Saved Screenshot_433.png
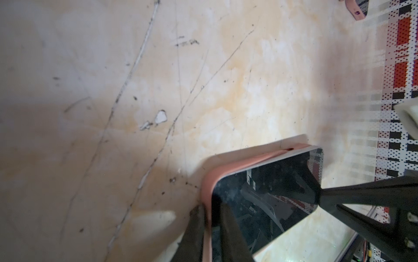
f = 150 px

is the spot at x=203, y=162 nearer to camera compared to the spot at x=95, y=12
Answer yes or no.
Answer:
No
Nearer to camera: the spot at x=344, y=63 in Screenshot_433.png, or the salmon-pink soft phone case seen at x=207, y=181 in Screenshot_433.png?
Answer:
The salmon-pink soft phone case seen at x=207, y=181 in Screenshot_433.png
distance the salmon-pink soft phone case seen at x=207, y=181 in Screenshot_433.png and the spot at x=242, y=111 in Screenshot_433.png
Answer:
5.6 cm
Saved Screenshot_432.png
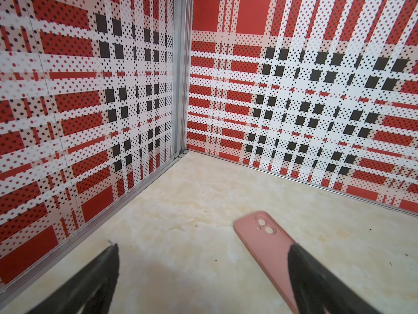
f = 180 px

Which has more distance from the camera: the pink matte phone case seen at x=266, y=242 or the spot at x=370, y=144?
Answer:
The spot at x=370, y=144
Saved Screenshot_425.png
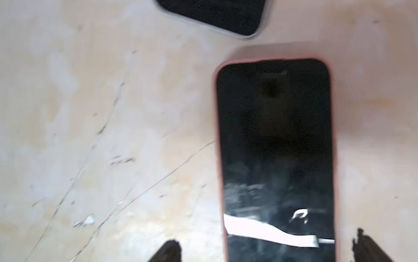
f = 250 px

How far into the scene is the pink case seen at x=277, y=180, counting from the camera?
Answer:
16.3 cm
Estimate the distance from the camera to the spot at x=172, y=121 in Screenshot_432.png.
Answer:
53.3 cm
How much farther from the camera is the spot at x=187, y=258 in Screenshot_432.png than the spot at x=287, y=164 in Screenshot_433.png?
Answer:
11.8 cm
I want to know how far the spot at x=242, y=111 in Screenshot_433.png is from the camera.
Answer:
11.6 cm
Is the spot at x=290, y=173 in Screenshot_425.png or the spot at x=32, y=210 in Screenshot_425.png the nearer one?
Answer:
The spot at x=290, y=173 in Screenshot_425.png
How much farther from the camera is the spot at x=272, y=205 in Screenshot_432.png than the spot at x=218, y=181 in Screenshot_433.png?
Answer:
27.9 cm
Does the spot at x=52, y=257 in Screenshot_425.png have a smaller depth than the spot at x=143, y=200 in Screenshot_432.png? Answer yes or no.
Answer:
Yes
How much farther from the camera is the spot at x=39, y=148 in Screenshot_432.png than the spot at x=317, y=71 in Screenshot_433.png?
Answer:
4.9 cm
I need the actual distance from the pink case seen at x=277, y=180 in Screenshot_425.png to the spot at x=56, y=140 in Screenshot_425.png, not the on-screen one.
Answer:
14.8 cm
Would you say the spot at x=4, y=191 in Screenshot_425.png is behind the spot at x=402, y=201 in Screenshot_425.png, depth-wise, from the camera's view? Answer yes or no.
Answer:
Yes
